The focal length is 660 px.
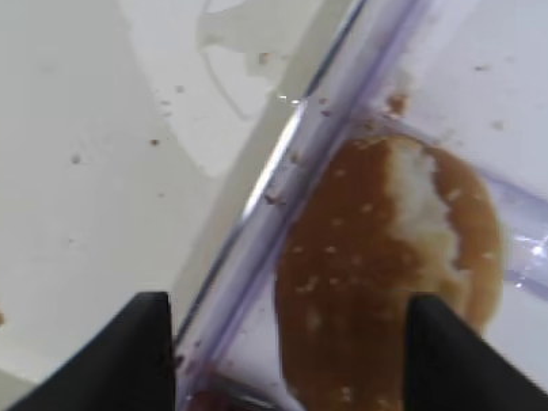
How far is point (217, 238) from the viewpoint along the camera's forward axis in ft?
0.828

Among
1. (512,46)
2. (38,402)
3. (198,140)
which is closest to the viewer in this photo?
(38,402)

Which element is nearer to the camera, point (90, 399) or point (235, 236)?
point (90, 399)

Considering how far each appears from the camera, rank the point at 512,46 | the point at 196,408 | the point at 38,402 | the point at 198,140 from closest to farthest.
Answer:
the point at 38,402, the point at 512,46, the point at 198,140, the point at 196,408

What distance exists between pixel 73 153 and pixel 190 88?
5.1 centimetres

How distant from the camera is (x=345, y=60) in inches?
8.72

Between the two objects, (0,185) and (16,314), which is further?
(16,314)

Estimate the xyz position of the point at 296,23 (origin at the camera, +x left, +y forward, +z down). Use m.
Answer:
(-0.007, 0.217, -0.060)

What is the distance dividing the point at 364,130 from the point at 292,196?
37 mm

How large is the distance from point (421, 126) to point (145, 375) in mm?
151

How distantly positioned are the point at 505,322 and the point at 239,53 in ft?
0.474

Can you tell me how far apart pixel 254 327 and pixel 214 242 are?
0.135ft

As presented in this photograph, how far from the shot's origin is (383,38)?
0.218 m

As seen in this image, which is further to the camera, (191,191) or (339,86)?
(191,191)

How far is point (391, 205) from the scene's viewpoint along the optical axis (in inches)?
6.46

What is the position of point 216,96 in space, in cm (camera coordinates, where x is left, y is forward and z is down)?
(2.0, 22.9, -3.8)

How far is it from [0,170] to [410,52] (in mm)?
154

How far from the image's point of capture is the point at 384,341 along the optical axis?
0.158 metres

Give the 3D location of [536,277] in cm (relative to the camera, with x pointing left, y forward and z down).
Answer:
(-9.8, 24.9, 2.7)

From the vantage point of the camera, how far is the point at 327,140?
0.234m

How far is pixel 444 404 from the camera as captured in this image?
0.102 meters

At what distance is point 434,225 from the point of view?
0.161 meters

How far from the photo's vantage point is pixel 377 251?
0.163 meters
